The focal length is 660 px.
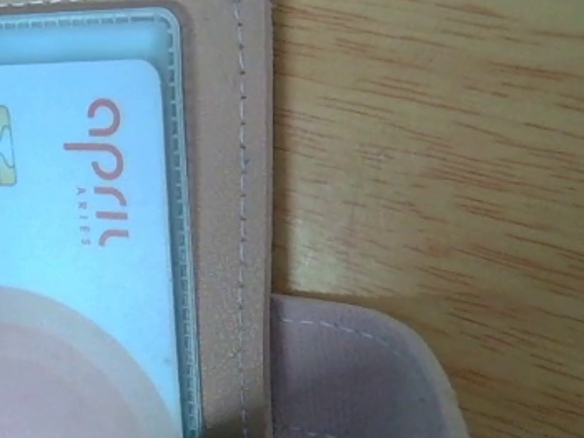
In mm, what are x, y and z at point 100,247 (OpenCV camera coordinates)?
(-26, 4, 87)

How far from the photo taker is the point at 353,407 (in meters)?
0.086

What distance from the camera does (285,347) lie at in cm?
8.7

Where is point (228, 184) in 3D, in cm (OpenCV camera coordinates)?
(-0.8, -0.4, 8.2)

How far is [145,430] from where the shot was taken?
0.092m

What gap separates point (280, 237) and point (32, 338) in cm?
4.1

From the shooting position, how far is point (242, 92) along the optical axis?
8.0cm

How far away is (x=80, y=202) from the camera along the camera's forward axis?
86 mm

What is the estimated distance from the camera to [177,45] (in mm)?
79

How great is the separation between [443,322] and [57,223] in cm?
5.2

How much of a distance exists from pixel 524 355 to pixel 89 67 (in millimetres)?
64

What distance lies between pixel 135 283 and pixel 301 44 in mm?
38

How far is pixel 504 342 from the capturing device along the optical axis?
0.261ft

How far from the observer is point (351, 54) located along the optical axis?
7.8 centimetres

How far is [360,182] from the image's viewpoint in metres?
0.081

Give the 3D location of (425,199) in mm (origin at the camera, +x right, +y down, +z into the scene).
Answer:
(15, -2, 79)

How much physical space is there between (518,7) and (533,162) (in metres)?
0.016
